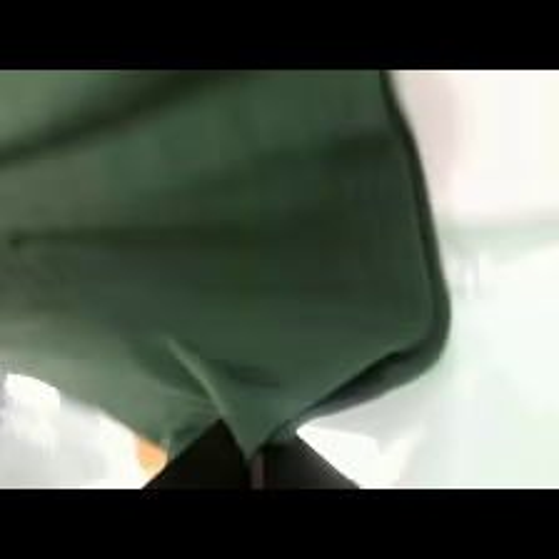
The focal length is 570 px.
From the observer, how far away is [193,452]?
0.151m

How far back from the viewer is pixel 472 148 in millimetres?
186

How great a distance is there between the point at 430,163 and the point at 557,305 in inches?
2.49

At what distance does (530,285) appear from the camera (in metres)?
0.191

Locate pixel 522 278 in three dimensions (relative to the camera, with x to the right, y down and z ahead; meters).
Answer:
(0.094, -0.011, 0.191)

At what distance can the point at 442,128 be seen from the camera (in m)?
0.187

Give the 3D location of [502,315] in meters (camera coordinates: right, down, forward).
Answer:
(0.092, 0.002, 0.202)

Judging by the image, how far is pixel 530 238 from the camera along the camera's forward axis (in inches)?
7.29

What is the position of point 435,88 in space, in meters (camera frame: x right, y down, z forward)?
(0.062, -0.072, 0.185)

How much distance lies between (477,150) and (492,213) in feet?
0.069

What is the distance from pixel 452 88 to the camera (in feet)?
0.599

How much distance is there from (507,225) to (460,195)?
0.059ft

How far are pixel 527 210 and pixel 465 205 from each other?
19 millimetres

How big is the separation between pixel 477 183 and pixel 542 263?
0.109 ft

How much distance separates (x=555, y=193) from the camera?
0.176 metres

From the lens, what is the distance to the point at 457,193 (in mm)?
192

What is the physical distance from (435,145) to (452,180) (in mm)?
14

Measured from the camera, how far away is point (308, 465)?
14.3 cm
